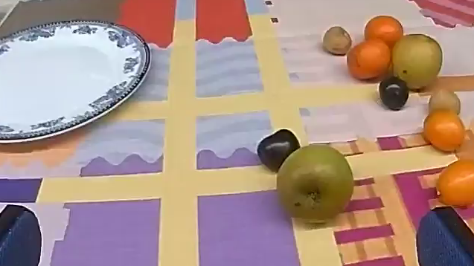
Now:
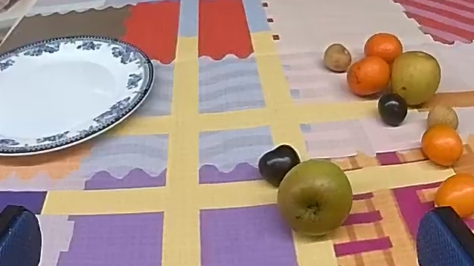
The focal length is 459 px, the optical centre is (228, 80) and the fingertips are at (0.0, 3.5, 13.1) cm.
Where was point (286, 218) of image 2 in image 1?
[285, 205]
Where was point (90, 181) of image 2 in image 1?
[86, 168]
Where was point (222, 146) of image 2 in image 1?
[220, 131]
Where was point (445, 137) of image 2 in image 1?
[447, 122]
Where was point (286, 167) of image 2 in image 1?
[285, 152]
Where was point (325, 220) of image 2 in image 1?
[325, 207]
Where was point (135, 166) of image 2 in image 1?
[132, 151]
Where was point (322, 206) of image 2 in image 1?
[322, 193]
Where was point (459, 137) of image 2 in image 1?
[461, 122]
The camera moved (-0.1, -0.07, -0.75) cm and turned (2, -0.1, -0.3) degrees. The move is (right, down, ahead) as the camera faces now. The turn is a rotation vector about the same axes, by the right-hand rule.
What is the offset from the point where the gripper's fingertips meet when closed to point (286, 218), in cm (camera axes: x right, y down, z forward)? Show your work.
In image 1: (285, 205)
Lens distortion: small
With the camera's turn undone = (285, 205) rotated by (-2, 0.1, 0.3) degrees = (286, 223)
Disparity in y = 223 - 218 = 5 px, too small to triangulate
Estimated depth ≈ 27.7 cm
Right of the camera ≈ 3.6 cm
Down from the camera ≈ 8.7 cm
From the fingertips = (right, down, depth) - fingertips = (3.6, 8.7, 27.7) - (0.0, 3.5, 13.1) = (3.6, 5.2, 14.6) cm
Between the fingers? no
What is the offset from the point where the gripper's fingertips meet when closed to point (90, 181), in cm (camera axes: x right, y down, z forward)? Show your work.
In image 1: (86, 168)
Lens distortion: small
With the camera's turn undone = (86, 168) rotated by (-2, 0.1, 0.3) degrees = (85, 184)
Disparity in x = 85 - 90 = -5 px, too small to triangulate
Estimated depth ≈ 33.6 cm
Right of the camera ≈ -10.7 cm
Down from the camera ≈ 7.8 cm
From the fingertips = (right, down, depth) - fingertips = (-10.7, 7.8, 33.6) - (0.0, 3.5, 13.1) = (-10.7, 4.3, 20.5) cm
Between the fingers? no
